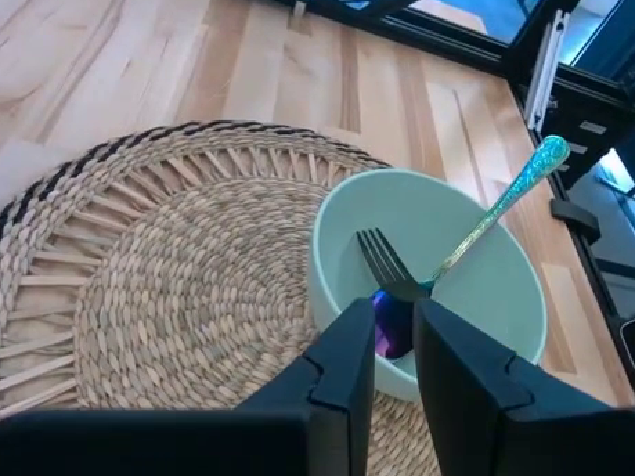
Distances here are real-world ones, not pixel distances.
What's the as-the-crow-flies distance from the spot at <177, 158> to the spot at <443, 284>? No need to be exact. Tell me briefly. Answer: Around 9 inches.
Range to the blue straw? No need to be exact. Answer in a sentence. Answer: I can't tell, because I don't see any blue straw.
